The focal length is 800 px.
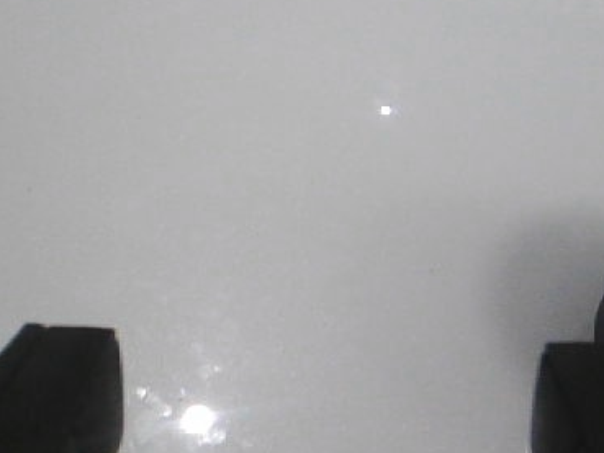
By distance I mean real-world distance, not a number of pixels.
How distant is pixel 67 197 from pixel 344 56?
0.232m

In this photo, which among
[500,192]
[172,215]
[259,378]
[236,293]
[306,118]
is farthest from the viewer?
[306,118]

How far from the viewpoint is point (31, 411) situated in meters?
0.096

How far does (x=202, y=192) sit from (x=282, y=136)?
0.073 meters

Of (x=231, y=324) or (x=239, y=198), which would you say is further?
(x=239, y=198)

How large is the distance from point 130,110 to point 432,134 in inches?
7.81

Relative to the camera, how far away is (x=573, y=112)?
563 millimetres

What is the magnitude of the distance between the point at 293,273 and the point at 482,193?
136 mm

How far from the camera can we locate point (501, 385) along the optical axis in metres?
0.397

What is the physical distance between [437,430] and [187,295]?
0.144 m

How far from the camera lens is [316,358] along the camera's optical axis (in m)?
0.401

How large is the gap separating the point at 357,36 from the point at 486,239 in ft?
0.717

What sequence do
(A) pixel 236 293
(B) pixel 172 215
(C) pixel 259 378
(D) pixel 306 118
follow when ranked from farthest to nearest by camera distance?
(D) pixel 306 118, (B) pixel 172 215, (A) pixel 236 293, (C) pixel 259 378

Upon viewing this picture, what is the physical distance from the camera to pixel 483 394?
15.44 inches

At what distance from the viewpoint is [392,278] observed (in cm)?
44.1

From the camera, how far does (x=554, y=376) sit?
10.8cm

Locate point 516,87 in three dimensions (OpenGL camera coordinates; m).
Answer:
(0.156, 0.101, -0.578)

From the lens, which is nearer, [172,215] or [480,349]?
[480,349]

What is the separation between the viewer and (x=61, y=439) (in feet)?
0.303

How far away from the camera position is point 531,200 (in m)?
0.492

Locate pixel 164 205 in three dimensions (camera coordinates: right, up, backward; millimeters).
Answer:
(-79, 12, -467)

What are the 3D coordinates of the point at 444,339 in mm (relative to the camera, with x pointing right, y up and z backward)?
(73, -58, -414)

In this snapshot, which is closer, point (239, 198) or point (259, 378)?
point (259, 378)
